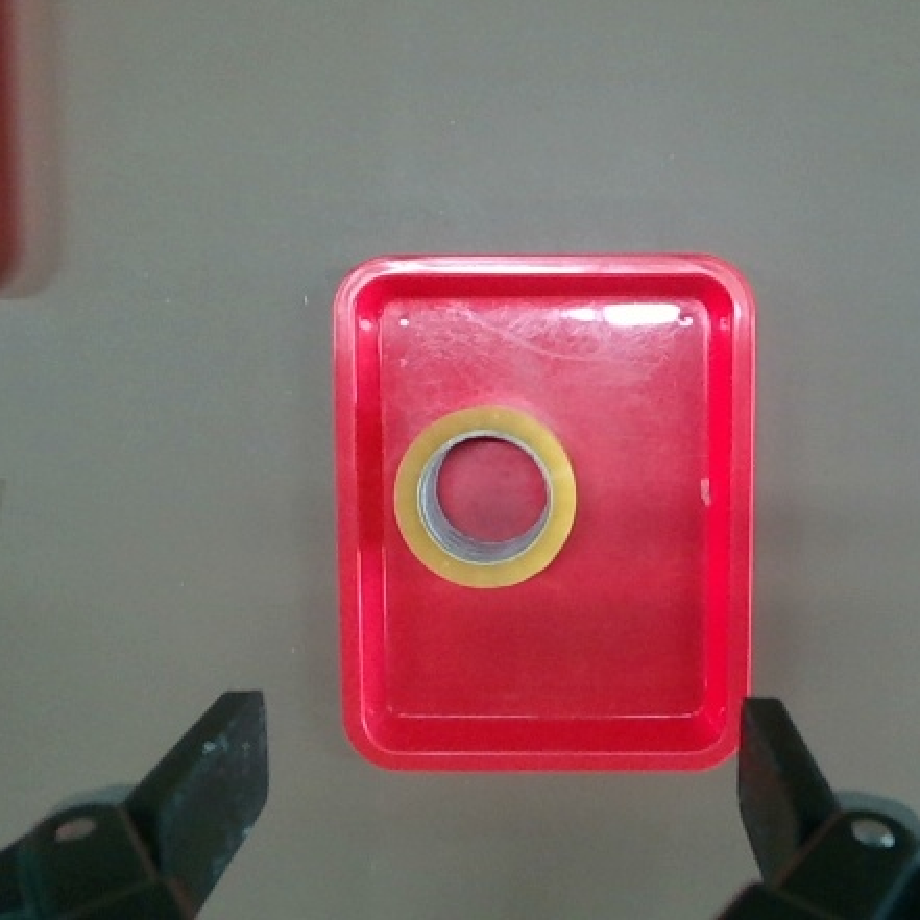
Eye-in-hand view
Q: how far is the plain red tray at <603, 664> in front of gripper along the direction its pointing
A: 374 mm
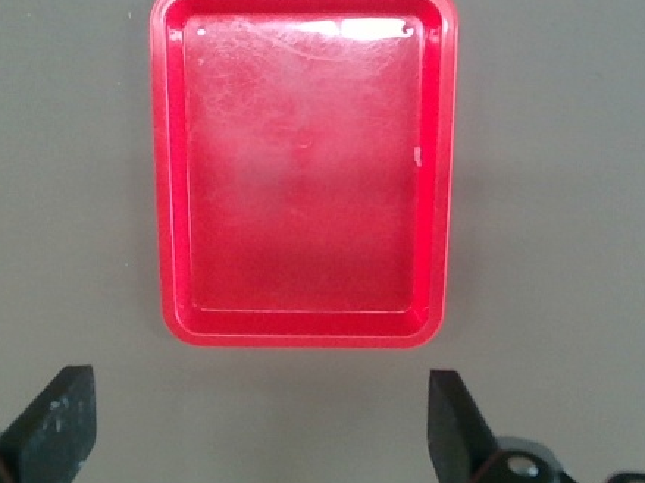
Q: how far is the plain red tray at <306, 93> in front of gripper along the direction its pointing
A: 377 mm
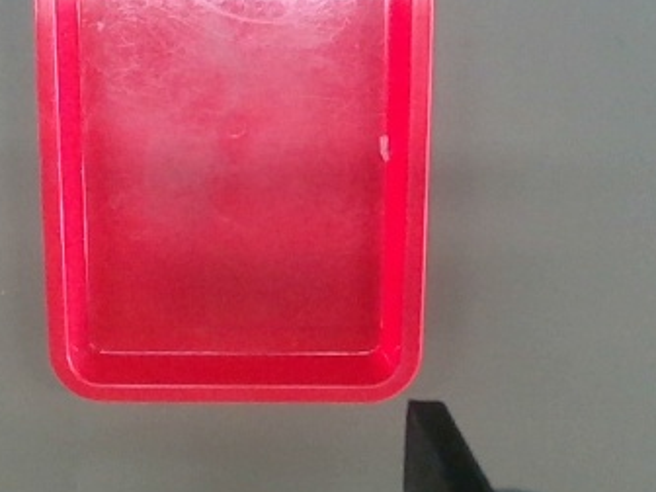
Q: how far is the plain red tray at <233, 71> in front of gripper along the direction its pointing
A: 385 mm
